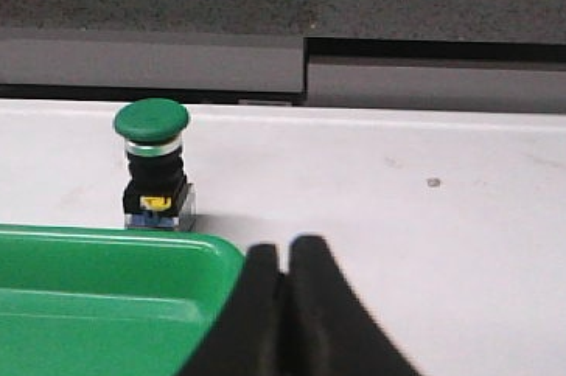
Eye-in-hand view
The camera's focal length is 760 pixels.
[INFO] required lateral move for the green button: Left
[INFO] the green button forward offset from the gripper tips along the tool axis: 10 inches
